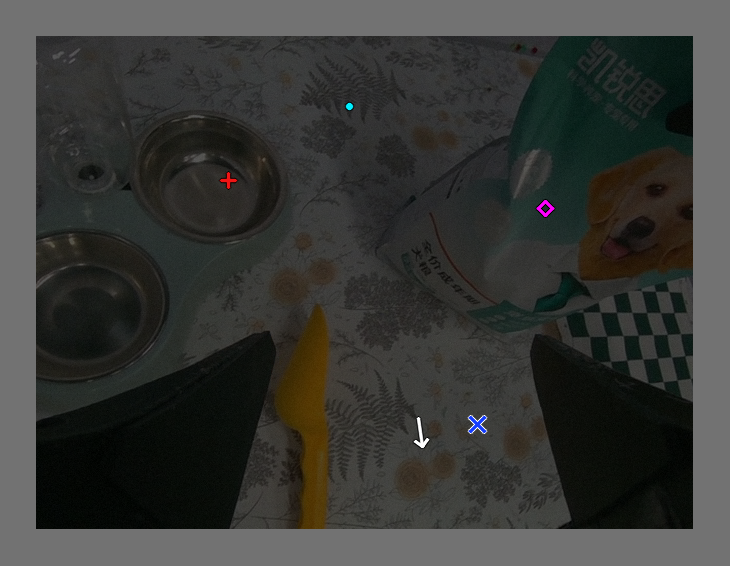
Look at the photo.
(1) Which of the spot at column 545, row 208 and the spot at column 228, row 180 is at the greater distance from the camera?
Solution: Between the spot at column 228, row 180 and the spot at column 545, row 208, the one that lies farther from the camera is the spot at column 228, row 180.
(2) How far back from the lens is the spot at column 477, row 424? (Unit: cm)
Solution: The distance from the camera to the spot at column 477, row 424 is 50.4 cm.
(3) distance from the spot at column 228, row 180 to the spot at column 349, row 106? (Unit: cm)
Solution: The distance separating the spot at column 228, row 180 and the spot at column 349, row 106 is roughly 20.0 cm.
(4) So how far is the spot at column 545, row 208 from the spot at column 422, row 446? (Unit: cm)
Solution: The segment joining the spot at column 545, row 208 and the spot at column 422, row 446 has a length of 28.4 cm.
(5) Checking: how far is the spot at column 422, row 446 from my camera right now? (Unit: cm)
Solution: The distance between the lens and the spot at column 422, row 446 is 47.3 cm.
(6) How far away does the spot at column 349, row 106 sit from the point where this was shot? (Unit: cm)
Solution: The depth at the spot at column 349, row 106 is 56.7 cm.
